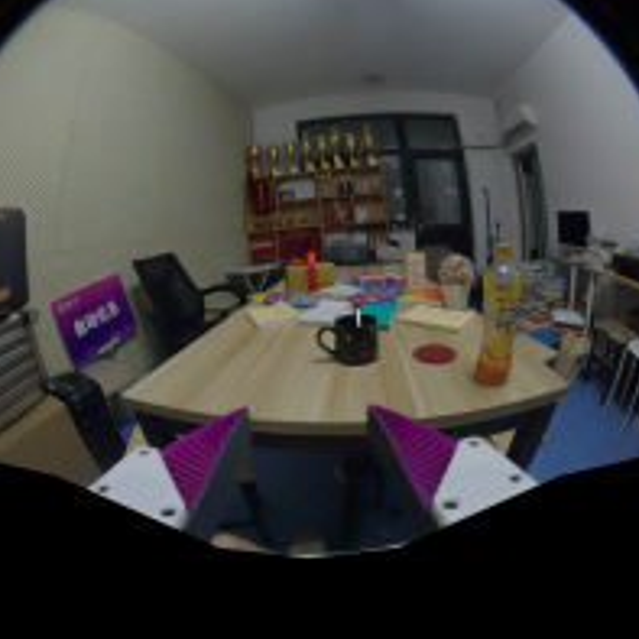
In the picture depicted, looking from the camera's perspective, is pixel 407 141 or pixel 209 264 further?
pixel 407 141

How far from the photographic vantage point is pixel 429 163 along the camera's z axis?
324.9cm

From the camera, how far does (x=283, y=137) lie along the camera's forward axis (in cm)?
336.9

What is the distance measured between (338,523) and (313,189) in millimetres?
3542

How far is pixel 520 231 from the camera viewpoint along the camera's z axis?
3259 mm

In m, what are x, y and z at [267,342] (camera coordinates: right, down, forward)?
(-0.129, 0.057, 0.700)

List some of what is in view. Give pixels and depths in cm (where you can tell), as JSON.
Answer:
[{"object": "dark mug", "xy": [348, 338], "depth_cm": 53.6}, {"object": "red coaster-like disc", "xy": [436, 355], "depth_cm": 53.5}, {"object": "light wooden table", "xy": [270, 377], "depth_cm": 51.7}, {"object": "monitor", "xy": [582, 238]}, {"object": "purple sign", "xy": [92, 319], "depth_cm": 126.4}]

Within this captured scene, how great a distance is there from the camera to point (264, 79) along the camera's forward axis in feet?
7.93

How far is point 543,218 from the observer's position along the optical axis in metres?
2.68

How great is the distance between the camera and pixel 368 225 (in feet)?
11.28

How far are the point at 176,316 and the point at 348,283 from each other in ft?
3.86

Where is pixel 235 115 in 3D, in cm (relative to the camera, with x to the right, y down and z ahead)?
(-108.9, -266.2, 288.5)

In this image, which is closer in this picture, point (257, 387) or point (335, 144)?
point (257, 387)

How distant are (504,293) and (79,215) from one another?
6.233 feet

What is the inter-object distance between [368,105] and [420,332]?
382.9 cm

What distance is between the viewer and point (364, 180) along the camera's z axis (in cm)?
327.0

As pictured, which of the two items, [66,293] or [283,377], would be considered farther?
[66,293]

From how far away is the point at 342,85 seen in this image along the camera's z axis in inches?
109.22
